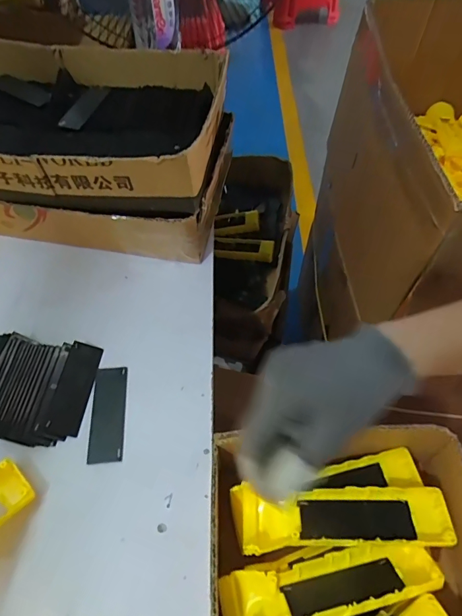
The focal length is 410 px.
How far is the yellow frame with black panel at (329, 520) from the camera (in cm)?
33.4
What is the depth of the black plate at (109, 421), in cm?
38.6
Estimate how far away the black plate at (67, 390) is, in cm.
39.5
